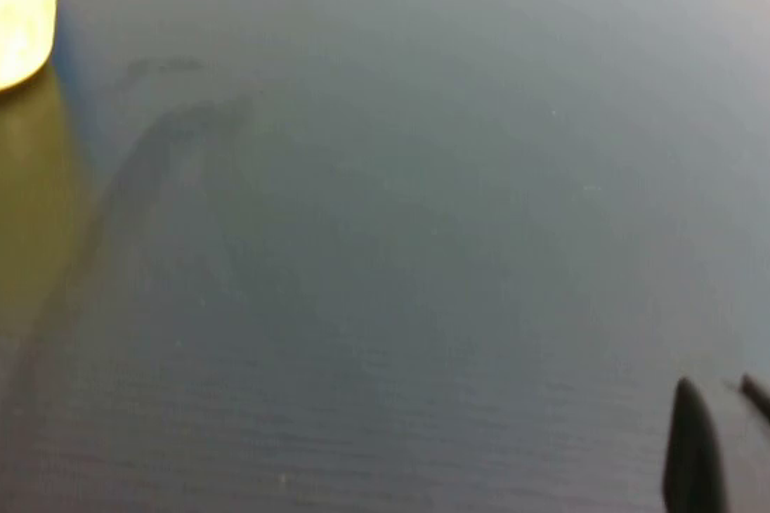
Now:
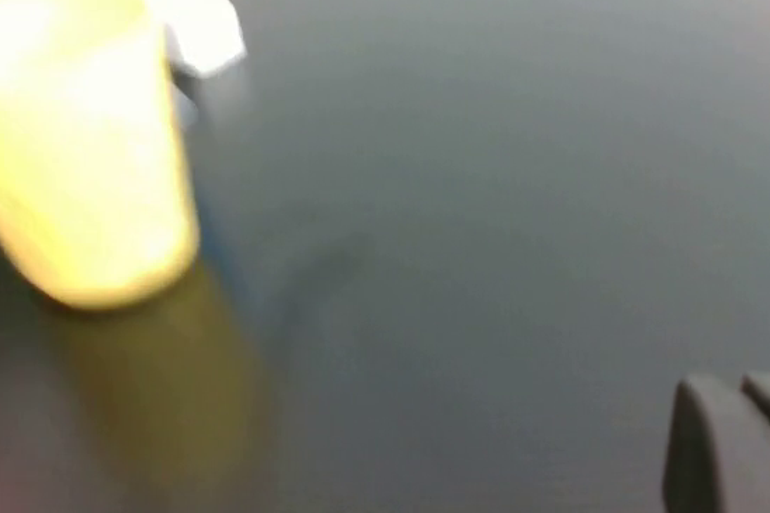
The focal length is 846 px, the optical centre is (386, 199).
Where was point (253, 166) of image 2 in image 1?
[133, 1]
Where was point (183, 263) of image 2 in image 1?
[29, 76]
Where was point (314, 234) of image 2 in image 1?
[186, 85]
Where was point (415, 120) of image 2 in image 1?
[319, 5]
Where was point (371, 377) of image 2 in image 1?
[217, 240]
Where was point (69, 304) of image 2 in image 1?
out of view
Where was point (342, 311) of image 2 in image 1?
[199, 168]
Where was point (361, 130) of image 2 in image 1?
out of view
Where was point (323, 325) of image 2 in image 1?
[176, 177]
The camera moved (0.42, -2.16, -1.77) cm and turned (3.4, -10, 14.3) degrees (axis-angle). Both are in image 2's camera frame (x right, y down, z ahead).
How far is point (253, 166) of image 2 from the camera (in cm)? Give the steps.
Same point in image 1: (133, 1)
Lens distortion: small
Without the rotation = (133, 1) rotated by (-3.4, 10, -14.3) degrees = (255, 107)
Shift in y = 107 - 166 = -59 px
Pixels from centre = 107 - 199 = -92 px
Depth = (focal length × move down - pixels from centre × move ahead) / shift = (846 × (-2.16) - (-92) × (-1.77)) / (-59) = (-1827.36 - 162.84) / (-59) = -1990.2 / (-59) = 33.7 cm
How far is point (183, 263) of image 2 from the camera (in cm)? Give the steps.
Same point in image 1: (29, 76)
Lens distortion: small
Without the rotation = (29, 76) rotated by (-3.4, 10, -14.3) degrees = (181, 201)
Shift in y = 201 - 263 = -62 px
Pixels from centre = 201 - 199 = 2 px
Depth = (focal length × move down - pixels from centre × move ahead) / shift = (846 × (-2.16) - 2 × (-1.77)) / (-62) = (-1827.36 - (-3.54)) / (-62) = -1823.82 / (-62) = 29.4 cm
